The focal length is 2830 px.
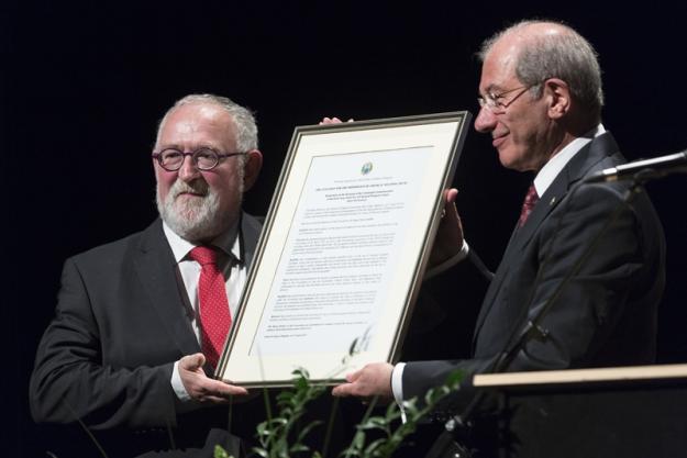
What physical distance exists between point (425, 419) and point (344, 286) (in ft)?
3.51

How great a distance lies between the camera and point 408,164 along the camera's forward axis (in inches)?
314

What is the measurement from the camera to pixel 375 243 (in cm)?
775

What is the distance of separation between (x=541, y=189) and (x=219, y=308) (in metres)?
1.41

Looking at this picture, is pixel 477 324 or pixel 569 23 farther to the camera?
pixel 569 23

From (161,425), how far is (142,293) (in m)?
0.58

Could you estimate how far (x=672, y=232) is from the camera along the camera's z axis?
985 centimetres

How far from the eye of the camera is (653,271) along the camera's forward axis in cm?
709

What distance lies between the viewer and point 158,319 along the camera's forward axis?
856 cm

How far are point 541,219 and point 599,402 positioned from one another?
1.67 m

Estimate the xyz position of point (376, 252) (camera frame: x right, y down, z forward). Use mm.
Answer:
(90, 63, 7695)

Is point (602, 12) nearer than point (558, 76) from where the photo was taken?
No

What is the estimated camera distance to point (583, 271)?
6797mm

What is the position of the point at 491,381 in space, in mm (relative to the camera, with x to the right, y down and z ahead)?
(298, 307, 5691)

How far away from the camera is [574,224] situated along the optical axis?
704 cm

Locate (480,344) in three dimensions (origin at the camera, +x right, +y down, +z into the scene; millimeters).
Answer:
(354, 297, 7293)

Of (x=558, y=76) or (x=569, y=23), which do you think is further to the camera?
(x=569, y=23)

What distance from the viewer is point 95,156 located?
11102 millimetres

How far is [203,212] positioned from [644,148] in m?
1.80

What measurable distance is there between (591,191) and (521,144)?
658 millimetres

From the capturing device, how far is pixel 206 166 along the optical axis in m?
9.05
